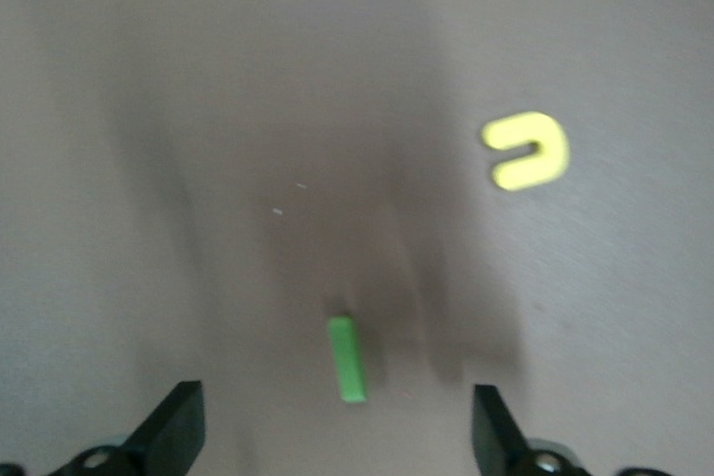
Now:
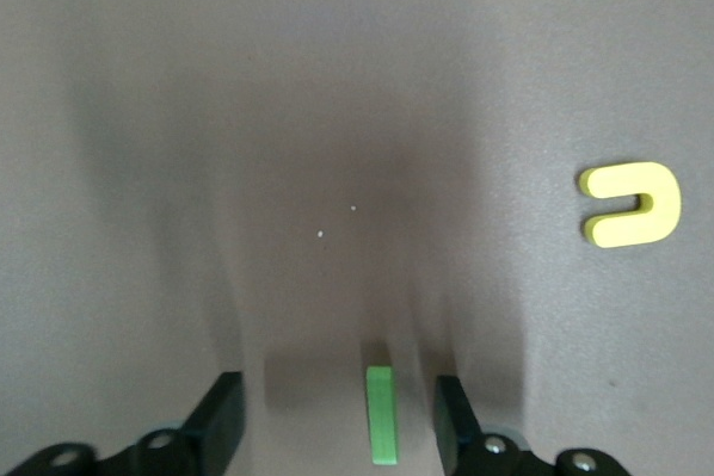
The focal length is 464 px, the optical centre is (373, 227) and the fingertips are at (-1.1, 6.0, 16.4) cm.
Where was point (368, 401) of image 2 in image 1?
[332, 347]
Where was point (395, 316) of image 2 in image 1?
[348, 271]
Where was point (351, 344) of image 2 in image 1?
[313, 300]
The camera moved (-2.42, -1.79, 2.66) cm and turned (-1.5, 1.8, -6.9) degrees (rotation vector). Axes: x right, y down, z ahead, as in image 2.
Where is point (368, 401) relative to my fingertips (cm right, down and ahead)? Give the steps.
Match in image 1: (332, 347)
Lens distortion: small
Without the rotation = (332, 347) rotated by (1.5, -1.8, 6.9) degrees = (304, 328)
Disparity in y = 328 − 401 = -73 px
Pixels from centre = 328 − 227 = 101 px
Depth = (focal length × move down − pixels from centre × move ahead) / disparity = (464 × (-1.79) − 101 × 2.66) / (-73) = (-830.56 − 268.66) / (-73) = -1099.22 / (-73) = 15.1 cm
Right of the camera = (x − centre x) × depth / focal length = (368 − 373) × 15.1 / 464 = -0.2 cm
Down from the camera = (y − centre y) × depth / focal length = (401 − 227) × 15.1 / 464 = 5.7 cm
From the fingertips = (right, down, depth) − fingertips = (-0.2, 5.7, 15.1) − (-1.1, 6.0, 16.4) = (0.9, -0.3, -1.3) cm
If I closed now, would that point be between the fingertips? yes
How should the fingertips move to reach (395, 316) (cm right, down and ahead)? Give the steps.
Match in image 1: (348, 271)
Lens distortion: small
Without the rotation = (348, 271) rotated by (1.5, -1.8, 6.9) degrees = (329, 255)
Disparity in x = 329 − 395 = -66 px
Pixels from centre = 329 − 373 = -44 px
Depth = (focal length × move right − pixels from centre × move ahead) / disparity = (464 × (-2.42) − (-44) × 2.66) / (-66) = (-1122.88 − (-117.04)) / (-66) = -1005.84 / (-66) = 15.2 cm
Right of the camera = (x − centre x) × depth / focal length = (395 − 373) × 15.2 / 464 = 0.7 cm
Down from the camera = (y − centre y) × depth / focal length = (316 − 227) × 15.2 / 464 = 2.9 cm
From the fingertips = (right, down, depth) − fingertips = (0.7, 2.9, 15.2) − (-1.1, 6.0, 16.4) = (1.8, -3.1, -1.2) cm
If I closed now, would that point be between the fingertips? no
